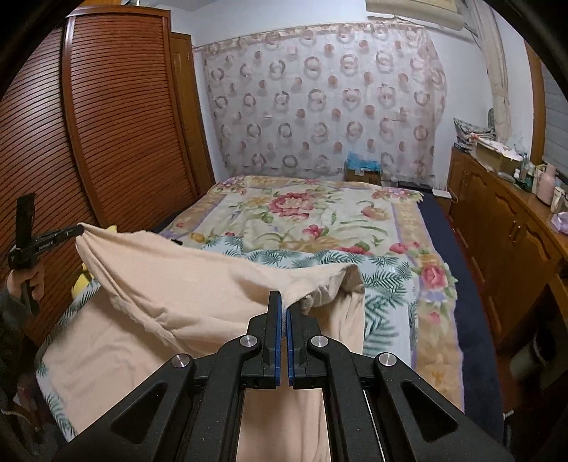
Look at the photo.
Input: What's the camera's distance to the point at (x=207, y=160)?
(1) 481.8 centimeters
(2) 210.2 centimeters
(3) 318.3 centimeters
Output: (2) 210.2 centimeters
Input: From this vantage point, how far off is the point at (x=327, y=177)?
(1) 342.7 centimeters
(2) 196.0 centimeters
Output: (2) 196.0 centimeters
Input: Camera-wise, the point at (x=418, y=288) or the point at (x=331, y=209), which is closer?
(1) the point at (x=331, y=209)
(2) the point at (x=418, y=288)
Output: (2) the point at (x=418, y=288)
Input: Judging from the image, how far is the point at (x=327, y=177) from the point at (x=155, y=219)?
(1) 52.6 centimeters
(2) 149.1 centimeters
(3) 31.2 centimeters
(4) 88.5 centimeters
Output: (2) 149.1 centimeters
